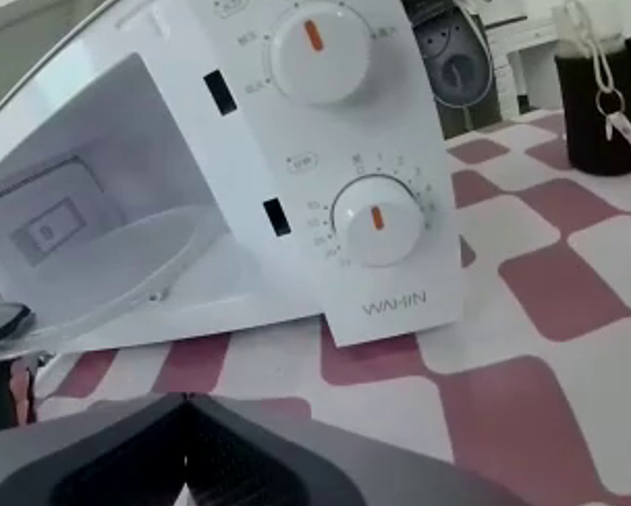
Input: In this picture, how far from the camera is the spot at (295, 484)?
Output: 6.4 cm
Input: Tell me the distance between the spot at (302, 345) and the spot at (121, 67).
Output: 21.5 cm
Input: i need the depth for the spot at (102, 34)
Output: 12.1 cm
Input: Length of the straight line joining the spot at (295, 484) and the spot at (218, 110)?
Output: 16.1 cm
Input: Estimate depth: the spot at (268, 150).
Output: 13.5 cm
